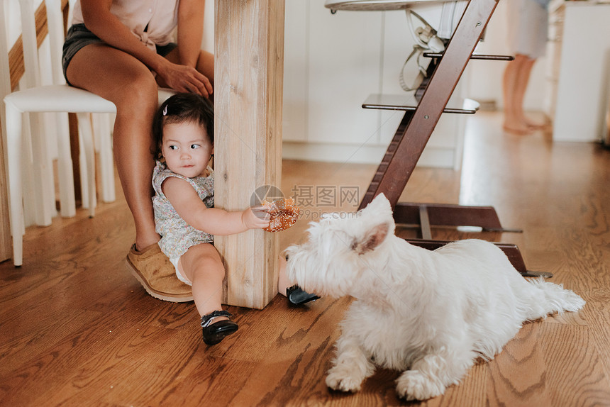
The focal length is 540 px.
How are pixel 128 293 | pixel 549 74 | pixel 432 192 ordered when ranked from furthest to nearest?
1. pixel 549 74
2. pixel 432 192
3. pixel 128 293

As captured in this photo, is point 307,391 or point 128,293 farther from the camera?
point 128,293

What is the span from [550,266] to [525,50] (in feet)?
9.94

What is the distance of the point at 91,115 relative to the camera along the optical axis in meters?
2.12

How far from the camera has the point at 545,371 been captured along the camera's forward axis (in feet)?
3.26

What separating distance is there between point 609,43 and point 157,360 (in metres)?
4.07

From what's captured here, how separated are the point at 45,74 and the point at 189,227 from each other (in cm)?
177

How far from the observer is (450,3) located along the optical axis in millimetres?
1569

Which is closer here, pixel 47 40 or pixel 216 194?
pixel 216 194

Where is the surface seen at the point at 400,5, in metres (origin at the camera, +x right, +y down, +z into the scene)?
(0.28, -0.58, 1.60)

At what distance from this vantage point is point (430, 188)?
253 centimetres

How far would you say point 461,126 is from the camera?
2.92m

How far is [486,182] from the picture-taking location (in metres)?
2.68

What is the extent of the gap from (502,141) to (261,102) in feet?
10.6

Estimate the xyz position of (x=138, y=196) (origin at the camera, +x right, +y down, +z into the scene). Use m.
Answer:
(-0.41, -0.02, 1.35)

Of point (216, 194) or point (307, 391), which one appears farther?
point (216, 194)

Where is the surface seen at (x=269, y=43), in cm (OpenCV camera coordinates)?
(-7, -33, 113)

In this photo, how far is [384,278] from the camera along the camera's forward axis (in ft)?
3.04

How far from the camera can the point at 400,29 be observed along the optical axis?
289 centimetres

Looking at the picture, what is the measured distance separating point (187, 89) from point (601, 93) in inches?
139

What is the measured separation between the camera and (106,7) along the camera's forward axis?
1.47 meters

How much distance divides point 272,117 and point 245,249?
0.30 metres

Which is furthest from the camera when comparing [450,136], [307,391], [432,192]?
[450,136]
